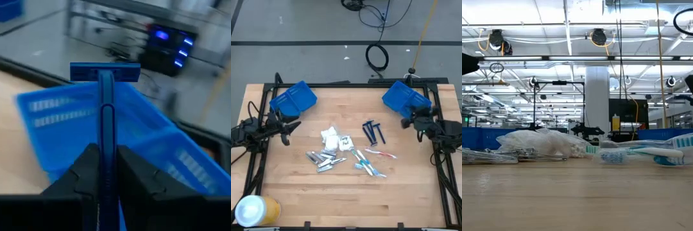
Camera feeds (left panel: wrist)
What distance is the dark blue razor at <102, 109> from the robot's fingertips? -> Looks like 0.02 m.
